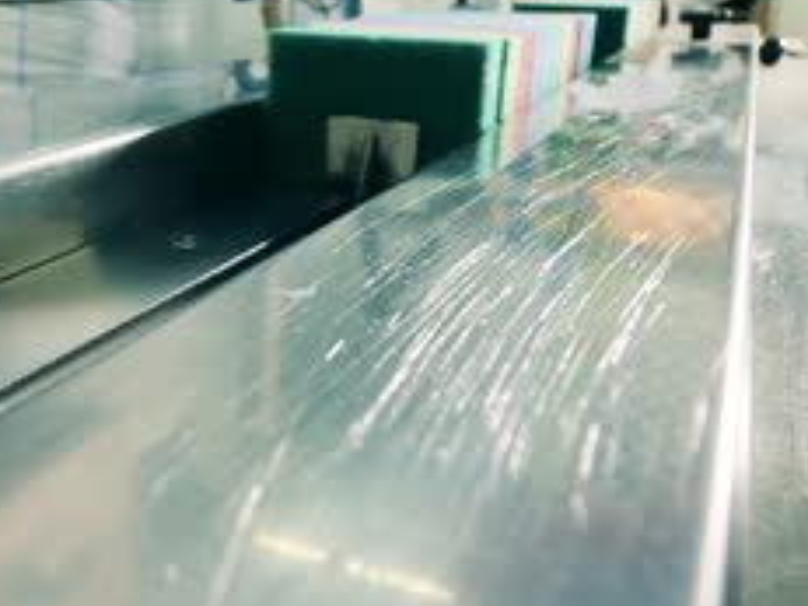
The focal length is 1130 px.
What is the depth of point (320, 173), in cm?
50.4
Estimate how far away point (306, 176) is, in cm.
50.9
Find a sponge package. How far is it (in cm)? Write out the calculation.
Pixel: (421, 89)
Endpoints: (271, 113), (589, 61)
Apparent size = √((589 - 271)² + (113 - 61)²) = 322 px
Physical size ≈ 13.5 cm
Depth = focal length × physical size / apparent size = 1130 × 13.5 / 322 = 47.4 cm
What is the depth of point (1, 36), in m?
0.830
